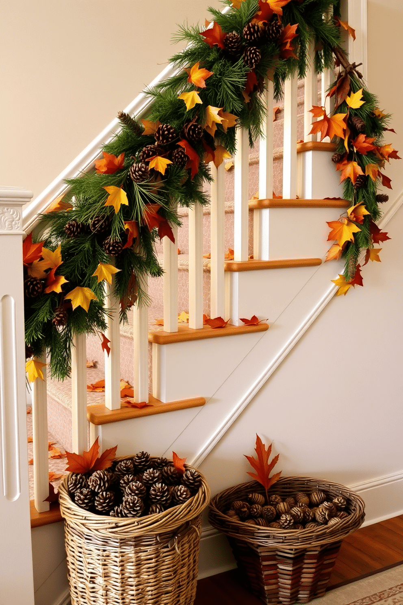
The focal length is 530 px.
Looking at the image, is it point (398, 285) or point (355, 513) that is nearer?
point (355, 513)

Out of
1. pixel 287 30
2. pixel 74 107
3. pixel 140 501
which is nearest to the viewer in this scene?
pixel 140 501

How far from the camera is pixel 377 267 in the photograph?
1.99 meters

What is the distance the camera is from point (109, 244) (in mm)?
1358

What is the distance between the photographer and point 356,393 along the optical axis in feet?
6.49

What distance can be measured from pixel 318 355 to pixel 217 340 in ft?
1.43

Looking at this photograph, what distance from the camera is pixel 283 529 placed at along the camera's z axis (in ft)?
4.92

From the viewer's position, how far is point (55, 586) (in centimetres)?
145

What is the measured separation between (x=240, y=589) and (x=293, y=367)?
28.1 inches

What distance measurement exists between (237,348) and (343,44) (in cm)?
110

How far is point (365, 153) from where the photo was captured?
1757 mm

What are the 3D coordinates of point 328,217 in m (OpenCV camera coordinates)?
(0.44, -0.29, 1.85)

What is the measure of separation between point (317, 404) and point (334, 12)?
1.35 meters

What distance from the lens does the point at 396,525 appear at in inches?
79.9

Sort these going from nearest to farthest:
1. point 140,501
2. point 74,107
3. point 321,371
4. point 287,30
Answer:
1. point 140,501
2. point 287,30
3. point 321,371
4. point 74,107

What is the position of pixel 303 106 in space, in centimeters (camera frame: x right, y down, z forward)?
(45, -87, 237)

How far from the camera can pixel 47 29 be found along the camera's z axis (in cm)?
274

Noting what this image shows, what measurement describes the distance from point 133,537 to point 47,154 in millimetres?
2152

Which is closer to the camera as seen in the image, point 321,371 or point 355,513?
point 355,513

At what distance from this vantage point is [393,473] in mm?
2117

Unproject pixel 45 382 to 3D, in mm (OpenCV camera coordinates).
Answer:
(-413, 211, 1413)

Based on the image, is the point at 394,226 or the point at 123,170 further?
the point at 394,226

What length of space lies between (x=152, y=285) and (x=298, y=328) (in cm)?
68
